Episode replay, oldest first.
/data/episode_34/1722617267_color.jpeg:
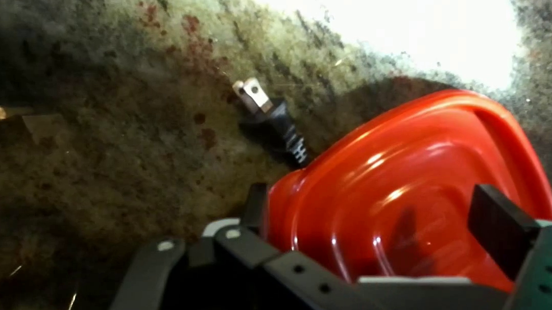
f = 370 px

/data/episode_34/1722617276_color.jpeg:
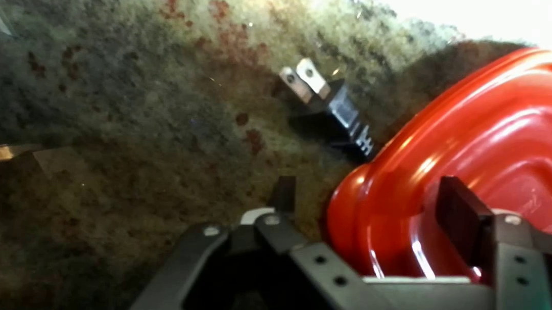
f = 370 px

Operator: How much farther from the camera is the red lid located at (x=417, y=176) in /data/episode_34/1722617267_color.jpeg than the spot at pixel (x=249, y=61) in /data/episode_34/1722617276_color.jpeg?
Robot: 1.5 inches
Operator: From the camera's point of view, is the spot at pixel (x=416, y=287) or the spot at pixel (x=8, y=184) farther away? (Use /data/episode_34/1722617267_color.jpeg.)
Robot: the spot at pixel (x=8, y=184)
